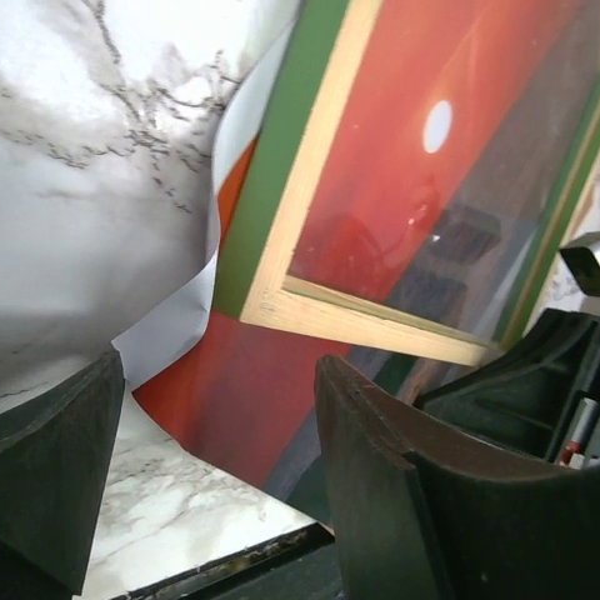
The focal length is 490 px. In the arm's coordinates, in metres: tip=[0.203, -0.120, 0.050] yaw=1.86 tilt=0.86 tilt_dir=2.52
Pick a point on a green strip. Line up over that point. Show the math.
Green strip: pixel (313, 38)
Going straight down, the gripper lands at: (163, 334)
Gap right in the picture ≈ 0.060 m
Gap up in the picture ≈ 0.095 m
Picture right, in the arm's axes = (cos(yaw), sin(yaw)) = (cos(1.86), sin(1.86)) = (-0.285, 0.958)
Picture up, in the arm's axes = (-sin(yaw), cos(yaw)) = (-0.958, -0.285)
Move = gap right × picture right + gap up × picture up = 0.060 × (-0.285, 0.958) + 0.095 × (-0.958, -0.285) = (-0.108, 0.030) m
New position = tip + move = (0.203, -0.120) + (-0.108, 0.030) = (0.095, -0.090) m
Distance to move = √((-0.108)² + 0.030²) = 0.112 m
Lined up before the move (within 0.02 m)? 0.112 ≥ 0.02, so no
